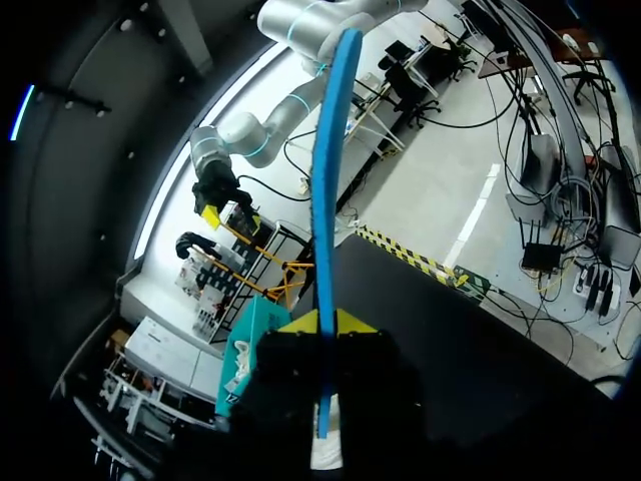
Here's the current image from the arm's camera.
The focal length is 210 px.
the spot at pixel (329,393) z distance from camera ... 0.09 m
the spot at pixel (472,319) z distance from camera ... 0.24 m
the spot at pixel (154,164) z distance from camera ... 2.30 m
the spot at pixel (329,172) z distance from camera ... 0.07 m
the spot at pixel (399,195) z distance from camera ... 2.17 m
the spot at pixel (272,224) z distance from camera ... 2.85 m
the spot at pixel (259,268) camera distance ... 3.24 m
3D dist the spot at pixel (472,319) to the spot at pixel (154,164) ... 3.70 m
